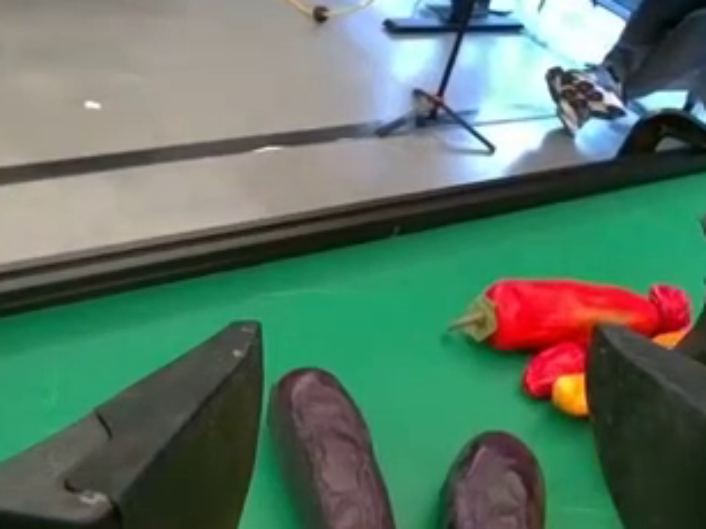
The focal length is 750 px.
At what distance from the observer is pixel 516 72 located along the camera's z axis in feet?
8.60

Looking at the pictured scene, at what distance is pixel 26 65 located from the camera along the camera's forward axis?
1.98 metres

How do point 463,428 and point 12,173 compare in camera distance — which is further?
point 12,173

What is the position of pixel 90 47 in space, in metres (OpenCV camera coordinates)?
(-0.763, -0.633, 2.126)

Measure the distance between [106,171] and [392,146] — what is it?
776 millimetres

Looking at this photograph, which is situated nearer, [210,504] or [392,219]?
[210,504]

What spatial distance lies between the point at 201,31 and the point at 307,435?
2254 millimetres

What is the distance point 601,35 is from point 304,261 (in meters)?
3.02

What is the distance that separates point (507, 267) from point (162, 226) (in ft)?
4.10

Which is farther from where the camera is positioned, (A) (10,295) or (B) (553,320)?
(B) (553,320)

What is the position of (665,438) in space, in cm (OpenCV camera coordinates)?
(3.4, 1.9, 8.2)

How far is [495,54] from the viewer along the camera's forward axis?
2697mm

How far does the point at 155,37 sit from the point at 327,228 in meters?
2.01

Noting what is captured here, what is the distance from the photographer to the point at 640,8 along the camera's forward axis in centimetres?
233.9

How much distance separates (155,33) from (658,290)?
2134 millimetres

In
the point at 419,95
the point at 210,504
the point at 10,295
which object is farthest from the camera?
the point at 419,95

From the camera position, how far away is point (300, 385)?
0.32 m

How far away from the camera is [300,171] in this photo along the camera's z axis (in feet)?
6.16

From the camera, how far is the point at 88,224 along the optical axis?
1.56m

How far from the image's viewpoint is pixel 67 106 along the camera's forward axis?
1871mm

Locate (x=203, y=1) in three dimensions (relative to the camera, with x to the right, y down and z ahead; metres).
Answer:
(-0.515, -0.906, 2.516)

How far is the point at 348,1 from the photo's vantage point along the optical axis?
2.78m

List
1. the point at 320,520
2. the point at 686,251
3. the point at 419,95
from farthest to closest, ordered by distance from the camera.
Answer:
the point at 419,95, the point at 686,251, the point at 320,520
